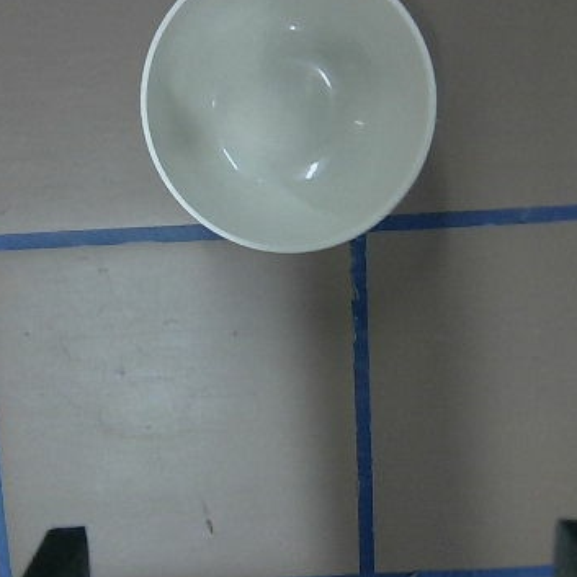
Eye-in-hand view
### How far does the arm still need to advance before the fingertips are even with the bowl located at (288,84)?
12.3 inches.

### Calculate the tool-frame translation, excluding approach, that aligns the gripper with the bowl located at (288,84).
Right 0.1 inches, then up 5.3 inches.

